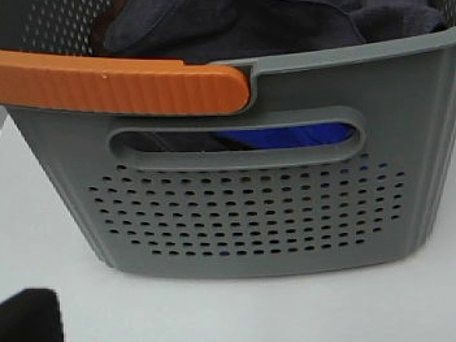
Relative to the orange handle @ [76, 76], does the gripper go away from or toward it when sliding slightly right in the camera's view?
Away from.
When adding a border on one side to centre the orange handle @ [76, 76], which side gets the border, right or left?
Left.
